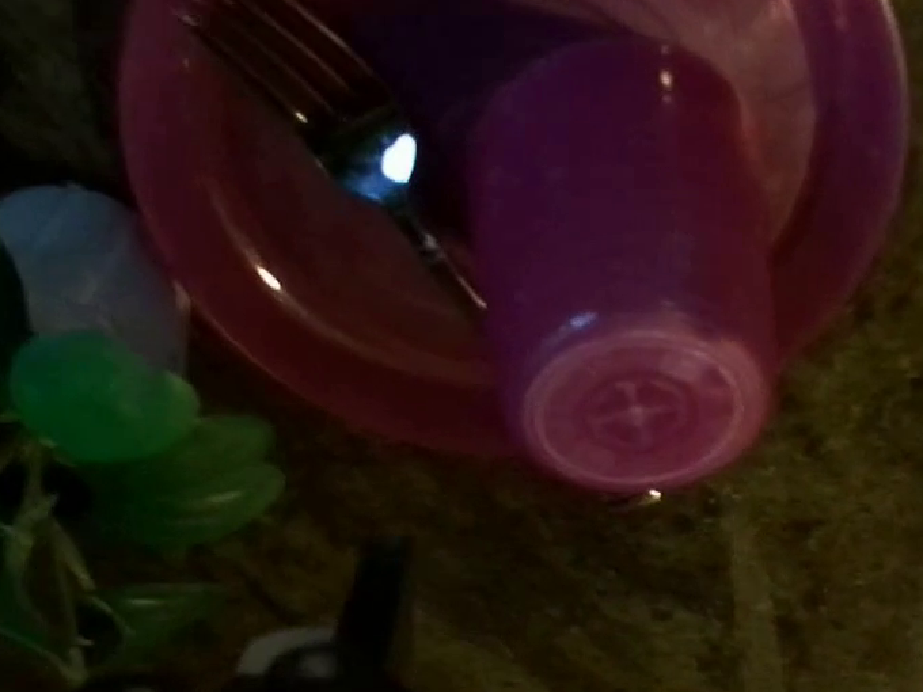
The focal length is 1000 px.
**Question:** Longest visible extent of the purple cup, in millimeters? A rough figure will do. Leave out the unit.
**Answer:** 102

**Question:** 40 millimetres of clearance, enough for the purple cup? Write 1 for yes and 0 for no.
**Answer:** 0

**Question:** Is it the wide magenta dish or the potted plant that's closer to the camera?
**Answer:** potted plant

**Question:** Is it the purple cup or the fork that's farther from the camera?
**Answer:** fork

